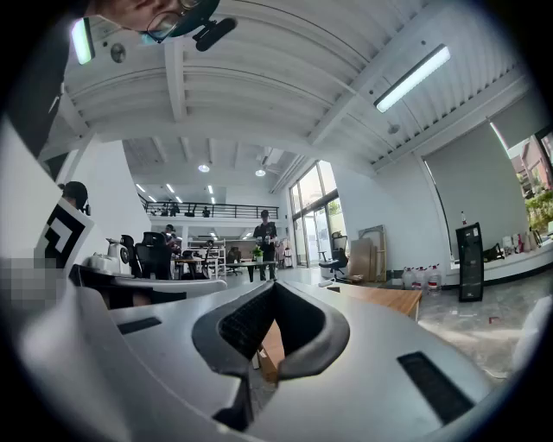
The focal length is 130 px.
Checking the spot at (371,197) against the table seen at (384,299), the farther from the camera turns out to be the spot at (371,197).
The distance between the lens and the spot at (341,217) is 3.9 m.
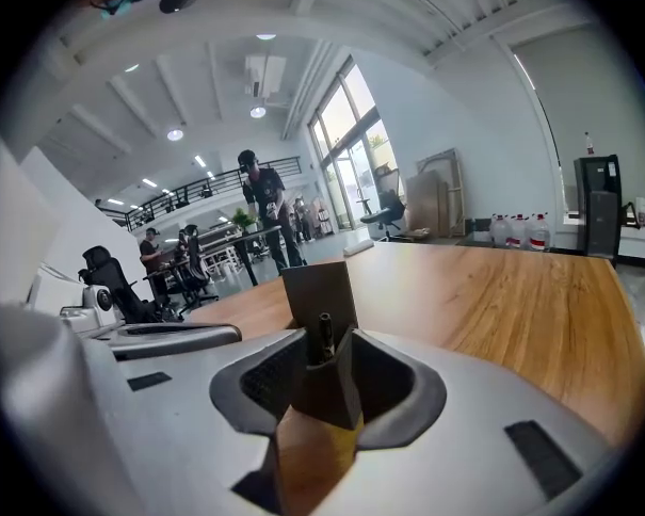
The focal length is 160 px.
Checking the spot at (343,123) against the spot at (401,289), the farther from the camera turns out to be the spot at (343,123).
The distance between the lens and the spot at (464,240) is 1.6 m.
